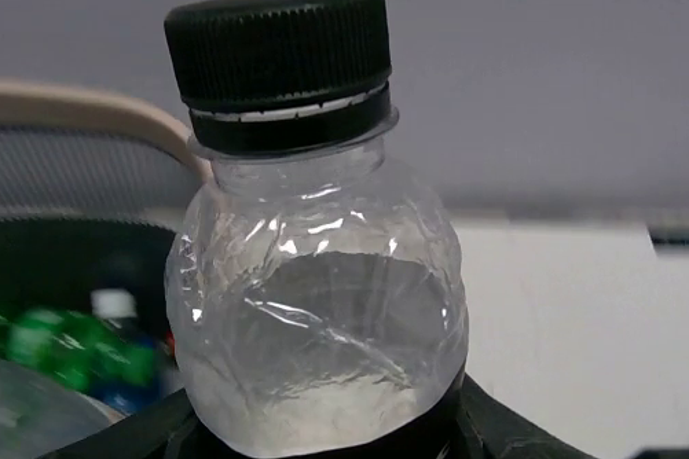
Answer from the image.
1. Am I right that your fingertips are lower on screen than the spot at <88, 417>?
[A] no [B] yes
[A]
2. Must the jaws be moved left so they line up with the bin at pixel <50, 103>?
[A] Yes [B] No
[A]
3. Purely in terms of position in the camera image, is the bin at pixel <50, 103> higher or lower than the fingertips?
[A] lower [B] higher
[B]
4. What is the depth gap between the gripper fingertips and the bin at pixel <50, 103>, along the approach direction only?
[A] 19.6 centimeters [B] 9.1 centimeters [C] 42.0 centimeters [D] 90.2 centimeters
[A]
